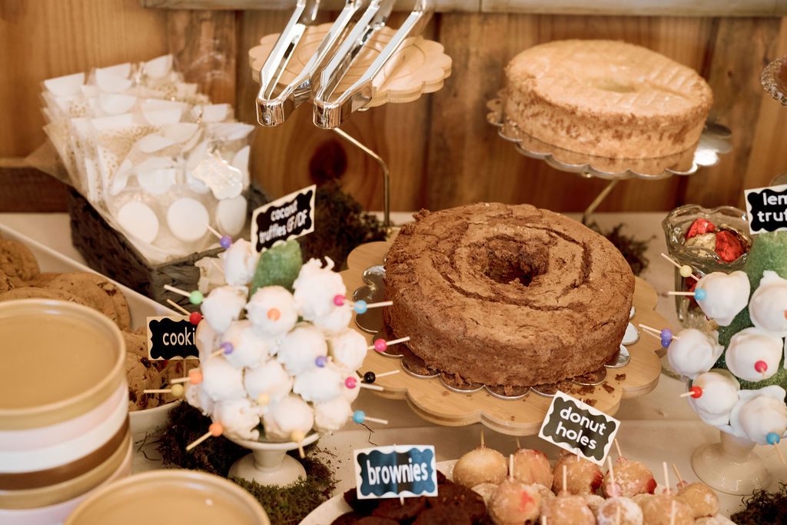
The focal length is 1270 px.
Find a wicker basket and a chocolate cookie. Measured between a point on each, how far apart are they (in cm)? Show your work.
Wicker basket: at (131, 260), depth: about 141.5 cm
Chocolate cookie: at (85, 292), depth: about 136.8 cm
Gap across the image: about 5.3 cm
Depth gap = 141.5 - 136.8 = 4.7 cm
Straight-line distance = sqrt(gap across the image^2 + depth gap^2) = sqrt(5.3^2 + 4.7^2) = 7.1 cm
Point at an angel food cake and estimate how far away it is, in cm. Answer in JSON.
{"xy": [506, 293], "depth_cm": 129.0}
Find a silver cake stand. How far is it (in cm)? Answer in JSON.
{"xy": [612, 165], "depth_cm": 146.3}
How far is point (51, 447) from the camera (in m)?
1.00
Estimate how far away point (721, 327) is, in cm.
123.6
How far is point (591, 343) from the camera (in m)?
1.26
